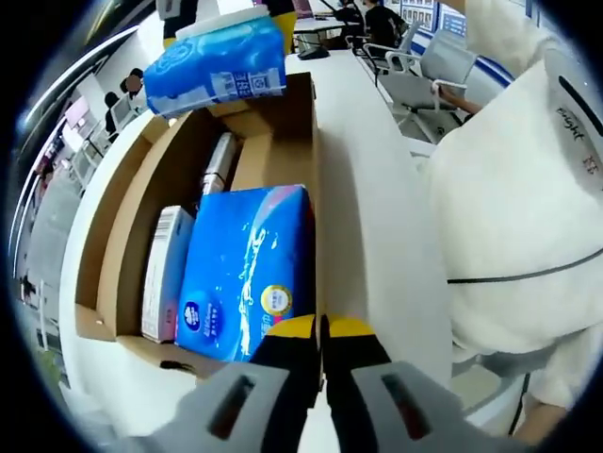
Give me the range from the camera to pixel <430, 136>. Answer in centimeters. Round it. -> 111
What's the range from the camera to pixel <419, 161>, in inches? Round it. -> 13
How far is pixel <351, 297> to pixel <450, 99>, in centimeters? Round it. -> 124
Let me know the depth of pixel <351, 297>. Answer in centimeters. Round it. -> 17
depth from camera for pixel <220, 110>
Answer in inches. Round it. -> 8
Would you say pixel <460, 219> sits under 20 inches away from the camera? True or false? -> True.
